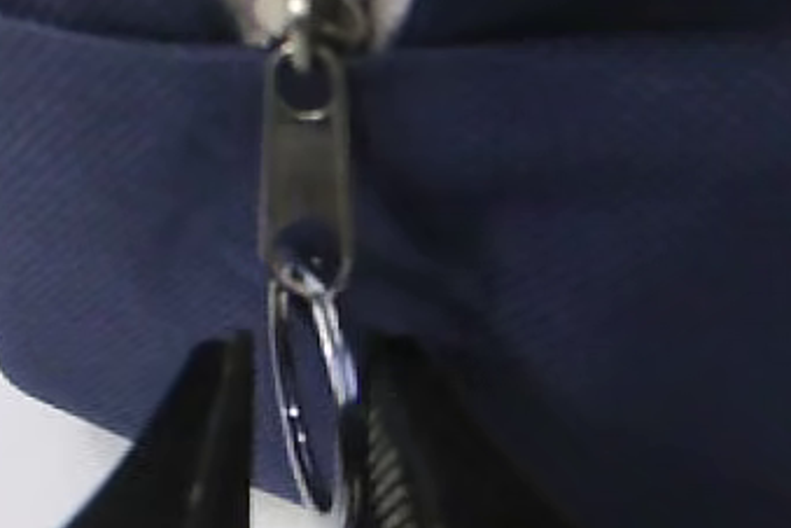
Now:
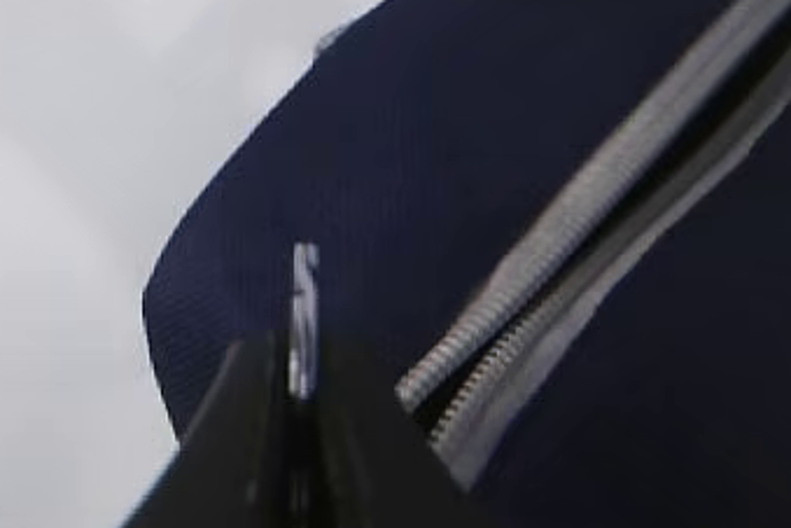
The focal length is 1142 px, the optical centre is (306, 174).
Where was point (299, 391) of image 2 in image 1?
on the gripper
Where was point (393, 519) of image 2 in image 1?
on the gripper
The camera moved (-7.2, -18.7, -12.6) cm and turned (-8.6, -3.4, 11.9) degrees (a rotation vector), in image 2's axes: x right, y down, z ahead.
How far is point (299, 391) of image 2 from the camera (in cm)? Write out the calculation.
Same point in image 1: it moves with the camera, so can't triangulate
Estimated depth ≈ 10.6 cm
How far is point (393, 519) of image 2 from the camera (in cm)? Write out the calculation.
Same point in image 1: it moves with the camera, so can't triangulate
Estimated depth ≈ 8.3 cm
